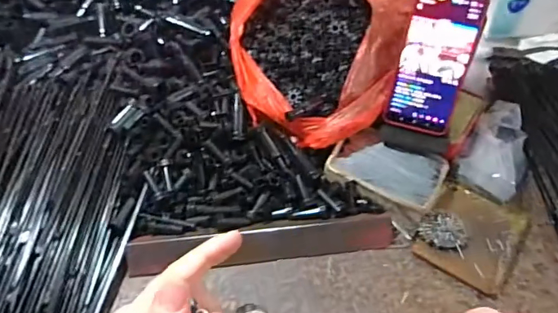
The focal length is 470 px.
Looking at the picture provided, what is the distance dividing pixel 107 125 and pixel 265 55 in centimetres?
21.3

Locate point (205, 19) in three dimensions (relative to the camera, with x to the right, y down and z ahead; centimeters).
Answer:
(-10.1, -18.7, 64.5)

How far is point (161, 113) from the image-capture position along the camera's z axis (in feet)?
1.852

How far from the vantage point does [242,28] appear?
57.9cm

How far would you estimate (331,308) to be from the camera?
0.488 meters

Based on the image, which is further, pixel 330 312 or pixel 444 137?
pixel 444 137

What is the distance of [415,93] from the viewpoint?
0.553 m

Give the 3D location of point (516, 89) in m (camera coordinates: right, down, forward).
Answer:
(0.333, -0.094, 0.659)

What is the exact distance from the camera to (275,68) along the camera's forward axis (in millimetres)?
596

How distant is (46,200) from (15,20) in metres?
0.333

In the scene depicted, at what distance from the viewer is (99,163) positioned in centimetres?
53.8

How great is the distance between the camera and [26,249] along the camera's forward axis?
1.555 ft

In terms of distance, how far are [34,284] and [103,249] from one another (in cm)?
7.0

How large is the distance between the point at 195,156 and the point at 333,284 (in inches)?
8.32

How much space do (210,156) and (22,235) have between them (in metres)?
0.212

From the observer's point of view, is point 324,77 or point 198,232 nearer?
point 198,232

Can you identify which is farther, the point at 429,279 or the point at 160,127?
the point at 160,127

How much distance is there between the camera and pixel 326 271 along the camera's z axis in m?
0.512

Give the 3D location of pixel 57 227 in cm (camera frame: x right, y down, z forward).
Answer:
(-23.1, 7.4, 49.0)

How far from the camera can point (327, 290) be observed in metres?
0.499

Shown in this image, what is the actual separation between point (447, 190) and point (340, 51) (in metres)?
0.216
